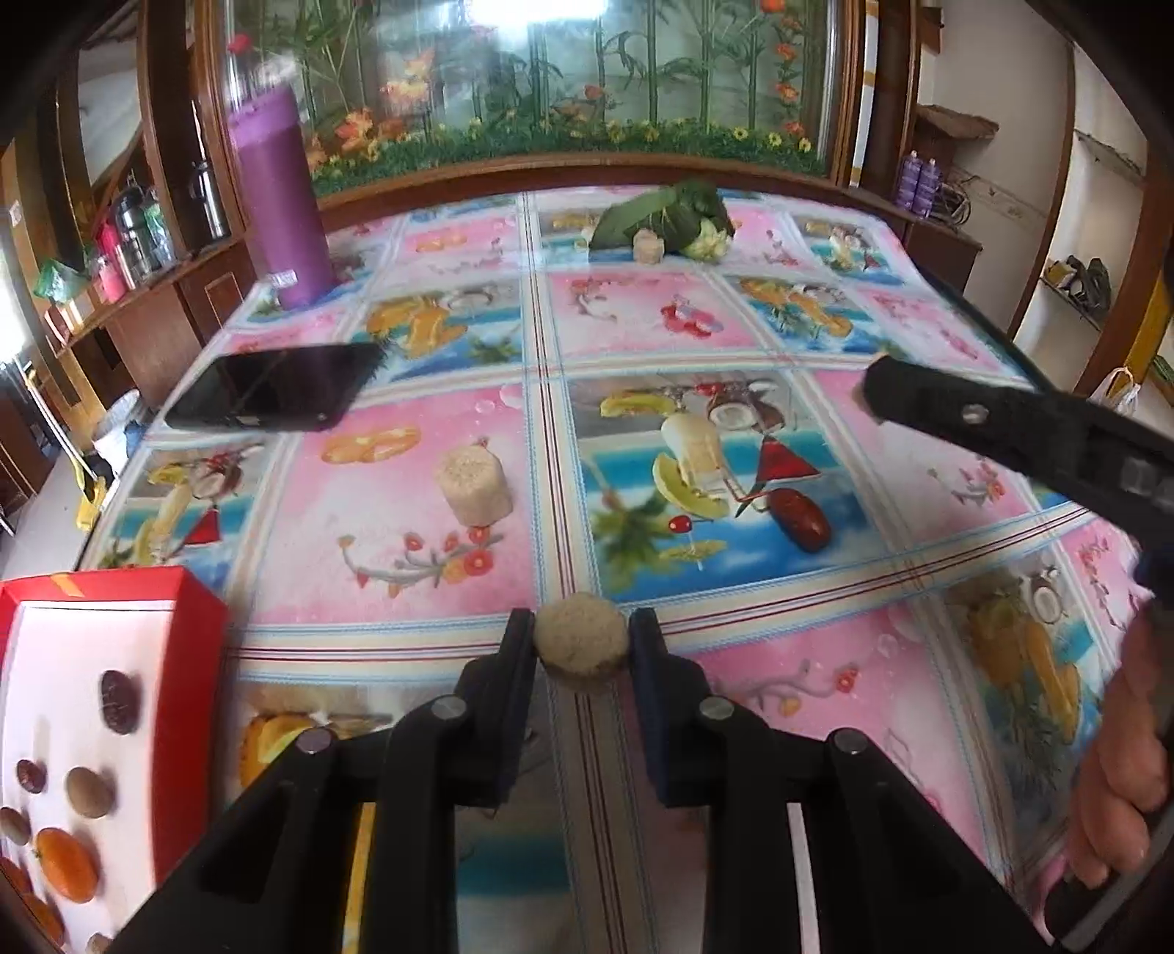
Tracing a straight line with your finger from the red date at 802,519 toward the black phone at 276,387, do you move left or right?
left
The arm sets a ruler down so it separates the black phone at 276,387 from the leafy cauliflower at 671,217. Which side of the ruler is the black phone at 276,387 on in the image, right or left?
left
Switching sharp focus from the leafy cauliflower at 671,217 to the tan block at 472,486, should the focus distance move farther or nearer?
nearer
Suppose the red date at 802,519 slid a tiny bit left within the picture. Would its on-screen distance from the tan block at 472,486 grow?
no
Would the purple bottle at 282,198 be in the half of this photo touching the neighbouring image if the neighbour went on the right?
no
If you stood in front of the camera looking at it, would the purple bottle at 282,198 be on your left?
no
